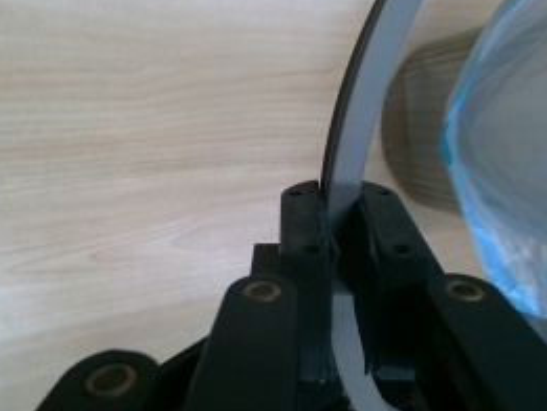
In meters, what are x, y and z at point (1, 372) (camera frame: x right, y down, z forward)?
(-0.185, 0.113, 0.315)

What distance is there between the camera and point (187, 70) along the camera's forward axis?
0.338 m

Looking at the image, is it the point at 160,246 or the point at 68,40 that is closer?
the point at 68,40

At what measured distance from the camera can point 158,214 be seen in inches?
13.58

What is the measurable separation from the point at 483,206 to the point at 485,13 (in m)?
0.238

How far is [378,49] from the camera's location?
9.3 cm

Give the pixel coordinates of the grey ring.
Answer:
(359, 133)

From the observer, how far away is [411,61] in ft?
1.395

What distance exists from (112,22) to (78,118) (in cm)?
7.0

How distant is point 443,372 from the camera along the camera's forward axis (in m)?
0.068

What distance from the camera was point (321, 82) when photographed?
389mm

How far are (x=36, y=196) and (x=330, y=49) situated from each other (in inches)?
10.09

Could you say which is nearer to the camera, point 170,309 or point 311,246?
point 311,246

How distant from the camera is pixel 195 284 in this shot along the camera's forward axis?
1.203 feet

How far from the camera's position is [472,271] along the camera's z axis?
511 mm

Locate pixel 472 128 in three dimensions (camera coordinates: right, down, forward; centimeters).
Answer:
(14.9, -5.7, 33.3)

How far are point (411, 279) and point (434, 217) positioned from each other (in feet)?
1.376
